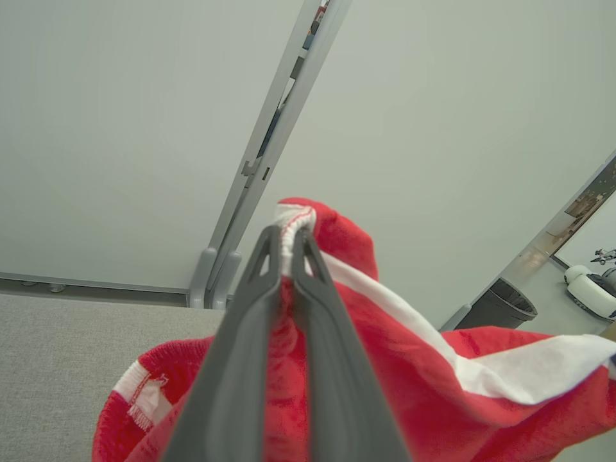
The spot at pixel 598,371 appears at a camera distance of 18.7 centimetres.
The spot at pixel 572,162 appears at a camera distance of 104.0 centimetres.
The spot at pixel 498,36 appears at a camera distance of 71.1 centimetres.
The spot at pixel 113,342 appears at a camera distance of 36.4 centimetres.
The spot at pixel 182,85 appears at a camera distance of 55.8 centimetres.
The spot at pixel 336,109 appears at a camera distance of 69.0 centimetres.
